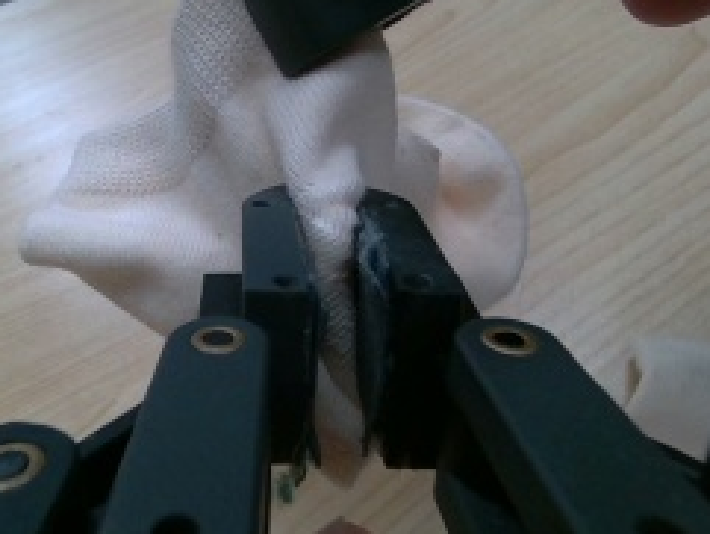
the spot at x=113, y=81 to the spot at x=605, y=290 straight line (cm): 24.3
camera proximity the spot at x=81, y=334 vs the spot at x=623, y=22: spot at x=81, y=334
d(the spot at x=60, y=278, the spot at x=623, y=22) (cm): 27.6
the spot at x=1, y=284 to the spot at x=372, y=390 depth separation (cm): 12.5
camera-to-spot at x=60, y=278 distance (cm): 21.1
